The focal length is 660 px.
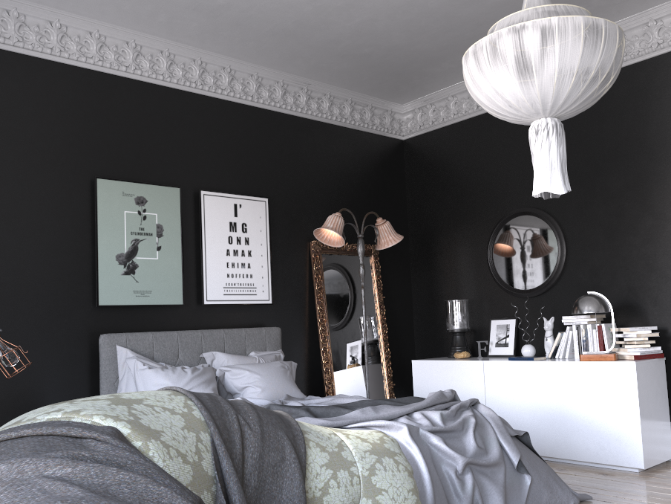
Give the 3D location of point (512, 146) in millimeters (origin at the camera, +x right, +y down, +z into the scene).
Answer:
(1861, -1110, 6955)

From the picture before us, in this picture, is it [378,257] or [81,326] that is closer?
[81,326]

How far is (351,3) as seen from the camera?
548cm

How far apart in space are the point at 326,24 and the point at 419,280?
128 inches

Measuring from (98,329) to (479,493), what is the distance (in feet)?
10.8

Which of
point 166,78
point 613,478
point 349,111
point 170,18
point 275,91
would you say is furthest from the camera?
point 349,111

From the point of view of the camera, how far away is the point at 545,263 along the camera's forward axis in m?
6.56

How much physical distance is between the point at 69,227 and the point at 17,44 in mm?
1461

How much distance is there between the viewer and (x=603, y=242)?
6159 millimetres

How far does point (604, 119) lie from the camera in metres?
6.21

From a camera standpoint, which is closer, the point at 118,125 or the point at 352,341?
the point at 118,125

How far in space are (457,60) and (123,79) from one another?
10.7ft

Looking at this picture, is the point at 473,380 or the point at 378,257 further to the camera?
the point at 378,257

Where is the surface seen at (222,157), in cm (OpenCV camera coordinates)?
(-109, -90, 636)

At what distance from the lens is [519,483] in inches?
159

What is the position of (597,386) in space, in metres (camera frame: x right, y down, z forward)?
(2.18, 1.12, 5.45)

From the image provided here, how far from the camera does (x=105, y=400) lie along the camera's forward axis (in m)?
1.28

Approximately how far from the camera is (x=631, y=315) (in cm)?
592

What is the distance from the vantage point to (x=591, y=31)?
2.99 metres

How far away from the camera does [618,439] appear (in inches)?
208

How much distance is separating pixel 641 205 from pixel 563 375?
1687 millimetres

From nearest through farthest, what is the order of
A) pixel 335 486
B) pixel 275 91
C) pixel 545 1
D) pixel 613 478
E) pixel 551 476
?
1. pixel 335 486
2. pixel 545 1
3. pixel 551 476
4. pixel 613 478
5. pixel 275 91

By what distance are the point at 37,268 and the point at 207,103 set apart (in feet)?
7.37
